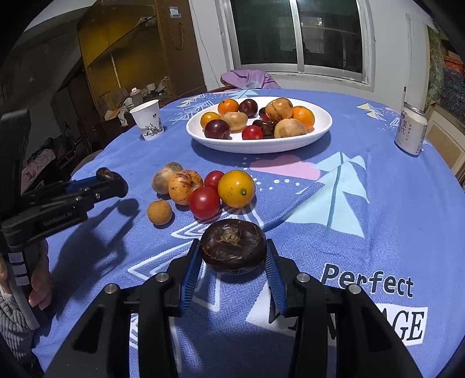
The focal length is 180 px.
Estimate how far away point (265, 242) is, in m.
0.111
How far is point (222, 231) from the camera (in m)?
0.115
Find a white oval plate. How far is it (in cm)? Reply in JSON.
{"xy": [290, 145], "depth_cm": 21.0}
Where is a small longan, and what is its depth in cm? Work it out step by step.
Pixel: (159, 212)
Edges: (156, 200), (163, 226)
Span in the image = √((163 - 156)² + (226 - 200)²) = 27 px
Physical span ≈ 2.7 cm
Depth = focal length · physical span / span in the image = 180 · 2.7 / 27 = 18.0 cm
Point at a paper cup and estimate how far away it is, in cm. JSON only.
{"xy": [147, 122], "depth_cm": 34.3}
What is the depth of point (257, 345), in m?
0.090
